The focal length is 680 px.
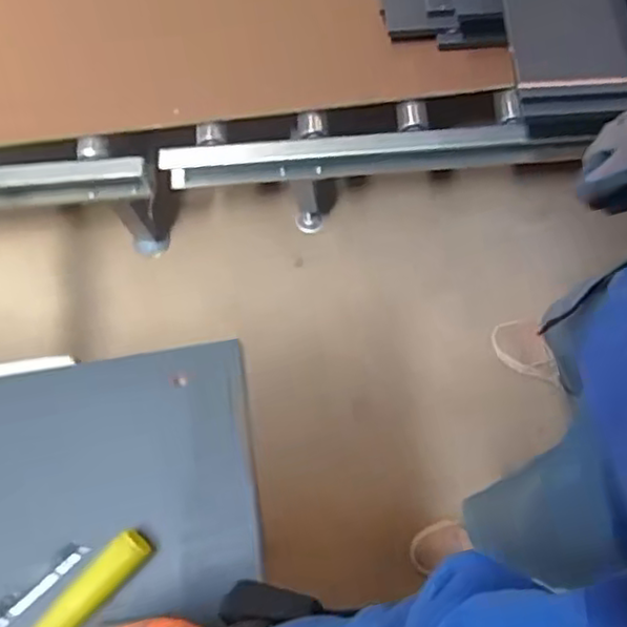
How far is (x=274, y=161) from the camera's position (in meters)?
1.277

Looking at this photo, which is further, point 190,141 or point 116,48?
point 116,48

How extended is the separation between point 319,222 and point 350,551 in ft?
2.302

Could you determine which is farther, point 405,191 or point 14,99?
point 14,99

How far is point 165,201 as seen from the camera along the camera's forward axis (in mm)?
1602

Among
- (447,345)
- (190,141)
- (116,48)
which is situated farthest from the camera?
(116,48)

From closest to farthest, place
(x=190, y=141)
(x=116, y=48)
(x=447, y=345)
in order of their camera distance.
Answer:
(x=190, y=141), (x=447, y=345), (x=116, y=48)

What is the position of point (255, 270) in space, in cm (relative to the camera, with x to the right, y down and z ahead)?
(-12.2, -9.5, 152.0)

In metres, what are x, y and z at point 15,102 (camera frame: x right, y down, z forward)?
(-0.821, -0.589, 1.992)

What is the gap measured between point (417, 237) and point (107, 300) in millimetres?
728

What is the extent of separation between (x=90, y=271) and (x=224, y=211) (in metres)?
0.334

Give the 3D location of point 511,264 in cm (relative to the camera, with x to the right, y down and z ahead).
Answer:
(44.4, -11.0, 147.6)

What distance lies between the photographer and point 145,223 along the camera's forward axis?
4.994ft

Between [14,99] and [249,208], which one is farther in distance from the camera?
[14,99]

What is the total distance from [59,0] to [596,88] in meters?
1.396

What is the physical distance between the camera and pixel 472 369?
4.684 ft

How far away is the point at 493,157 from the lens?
4.210ft

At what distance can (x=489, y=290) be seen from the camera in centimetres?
147.4

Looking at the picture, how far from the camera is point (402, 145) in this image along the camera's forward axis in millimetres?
1255

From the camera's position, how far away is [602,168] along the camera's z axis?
59.1 cm

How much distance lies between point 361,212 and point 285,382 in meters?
0.418

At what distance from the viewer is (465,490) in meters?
1.304

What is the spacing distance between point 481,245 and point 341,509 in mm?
650
